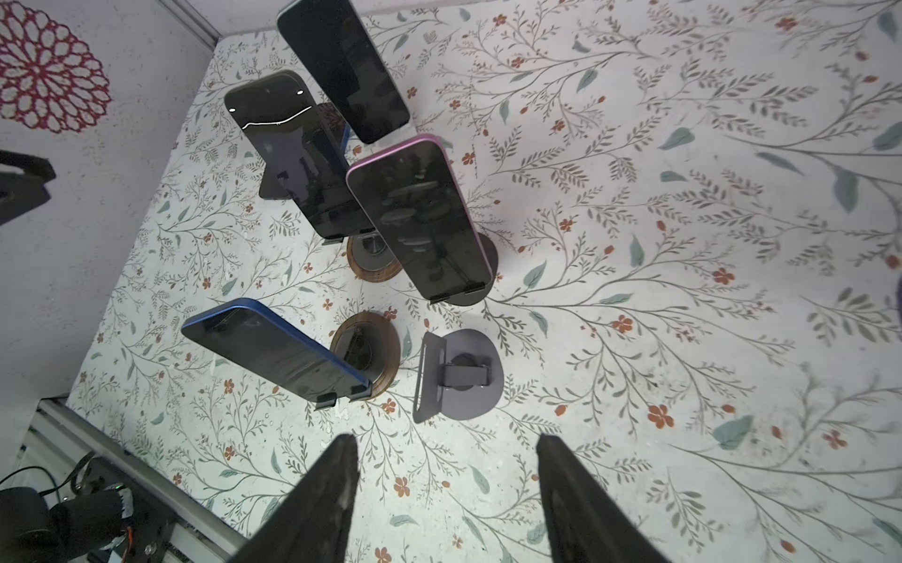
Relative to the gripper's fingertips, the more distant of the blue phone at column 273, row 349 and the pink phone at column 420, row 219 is the blue phone.
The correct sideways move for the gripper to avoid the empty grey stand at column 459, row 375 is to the left.
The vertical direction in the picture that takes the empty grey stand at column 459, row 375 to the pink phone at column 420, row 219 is up.
